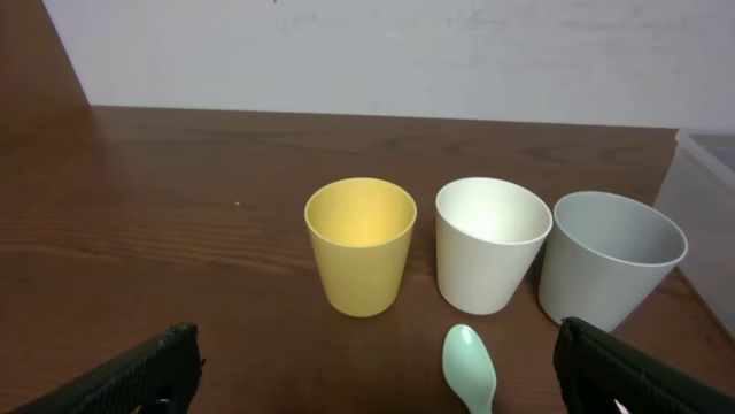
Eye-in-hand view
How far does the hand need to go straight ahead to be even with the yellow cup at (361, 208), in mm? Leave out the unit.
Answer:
192
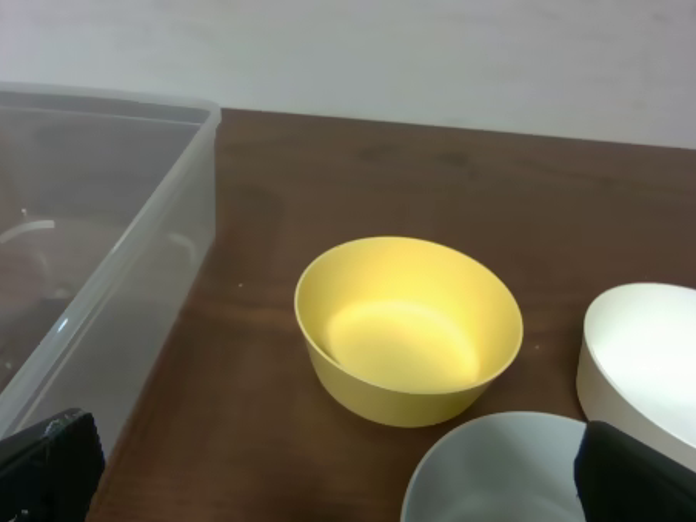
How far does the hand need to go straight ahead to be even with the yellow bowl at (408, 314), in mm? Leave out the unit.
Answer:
209
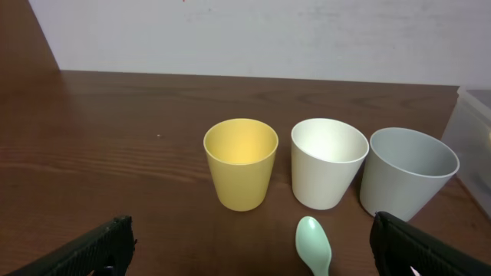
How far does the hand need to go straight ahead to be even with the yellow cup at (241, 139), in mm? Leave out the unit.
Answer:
192
